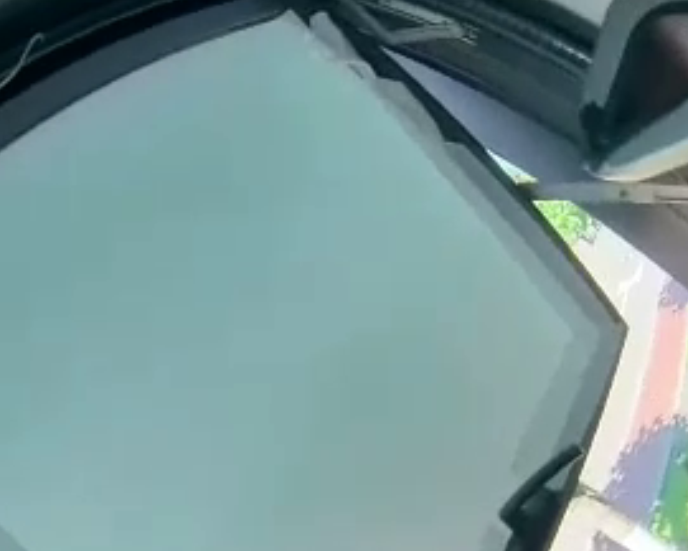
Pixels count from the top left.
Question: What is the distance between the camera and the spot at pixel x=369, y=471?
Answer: 347 mm

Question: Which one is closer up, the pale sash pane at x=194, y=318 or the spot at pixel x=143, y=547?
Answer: The spot at pixel x=143, y=547

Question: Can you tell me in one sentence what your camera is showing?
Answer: A large, smooth, pale blue-green panel with dark edges fills most of the view, with dark parts along the top and a brightly coloured, patterned surface at the right.

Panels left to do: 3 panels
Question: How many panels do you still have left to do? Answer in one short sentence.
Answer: I have 3 panels left to do.

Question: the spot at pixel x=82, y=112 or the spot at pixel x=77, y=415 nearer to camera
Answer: The spot at pixel x=77, y=415

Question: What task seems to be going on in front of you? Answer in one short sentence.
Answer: It looks like a large pale panel with dark edging is being handled or worked on, though the exact task isn't clear.

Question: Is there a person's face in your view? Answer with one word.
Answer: No

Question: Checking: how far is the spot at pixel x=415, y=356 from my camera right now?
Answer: 421 mm

